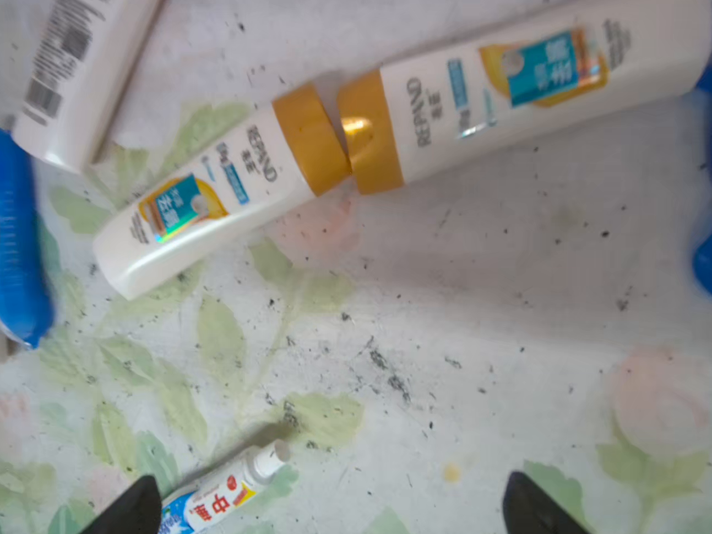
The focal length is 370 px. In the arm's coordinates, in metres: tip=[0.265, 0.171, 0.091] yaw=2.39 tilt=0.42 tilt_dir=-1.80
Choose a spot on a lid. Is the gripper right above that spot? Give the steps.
Lid: at (304, 120)
Going straight down, the gripper lands at: (369, 375)
Gap right in the image ≈ -0.026 m
Gap up in the image ≈ 0.103 m
Image right, in the arm's axes = (cos(yaw), sin(yaw)) = (cos(2.39), sin(2.39)) = (-0.731, 0.683)
Image up, in the arm's axes = (-sin(yaw), cos(yaw)) = (-0.683, -0.731)
Move = gap right · image right + gap up · image up = -0.026 · (-0.731, 0.683) + 0.103 · (-0.683, -0.731) = (-0.051, -0.093) m
Target = tip + move = (0.265, 0.171) + (-0.051, -0.093) = (0.214, 0.078) m
Length of the move = √((-0.051)² + (-0.093)²) = 0.106 m
Lined up (within 0.02 m)? 0.106 ≥ 0.02, so no
